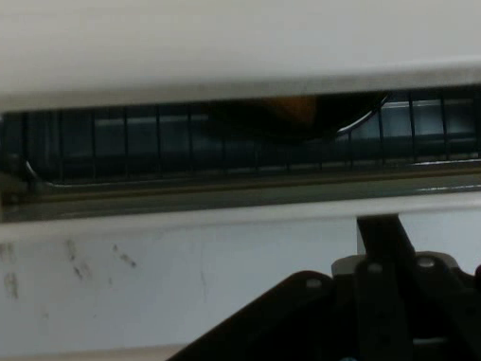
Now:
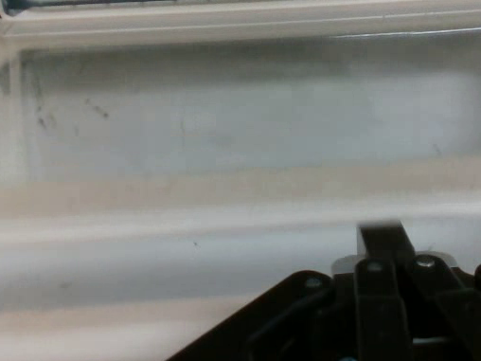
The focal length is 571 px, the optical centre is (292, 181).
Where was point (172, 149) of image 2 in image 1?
[197, 299]
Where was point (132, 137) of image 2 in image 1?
[160, 287]
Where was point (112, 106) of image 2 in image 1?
[138, 254]
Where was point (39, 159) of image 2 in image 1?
[82, 312]
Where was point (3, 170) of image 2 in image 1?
[53, 323]
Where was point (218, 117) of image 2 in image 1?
[234, 265]
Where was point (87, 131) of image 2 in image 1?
[120, 281]
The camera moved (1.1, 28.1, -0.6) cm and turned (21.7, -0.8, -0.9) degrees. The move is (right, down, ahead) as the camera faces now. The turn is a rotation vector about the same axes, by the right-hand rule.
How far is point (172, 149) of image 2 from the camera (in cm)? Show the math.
Same point in image 1: (197, 299)
Lens distortion: small
Without the rotation = (197, 299) rotated by (-21.7, 0.8, 0.9) degrees = (186, 555)
Parallax in y = 555 - 149 = 406 px
Pixels from centre = 555 - 181 = 374 px
Depth = (focal length * move down - pixels from centre * move ahead) / parallax = (571 * 28.1 - 374 * (-0.6)) / 406 = (16045.1 - (-224.4)) / 406 = 16269.5 / 406 = 40.1 cm
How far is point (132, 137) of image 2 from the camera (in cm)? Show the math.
Same point in image 1: (160, 287)
Lens distortion: small
Without the rotation = (160, 287) rotated by (-21.7, 0.8, 0.9) degrees = (144, 537)
Parallax in y = 537 - 137 = 400 px
Pixels from centre = 537 - 181 = 356 px
Depth = (focal length * move down - pixels from centre * move ahead) / parallax = (571 * 28.1 - 356 * (-0.6)) / 400 = (16045.1 - (-213.6)) / 400 = 16258.7 / 400 = 40.6 cm
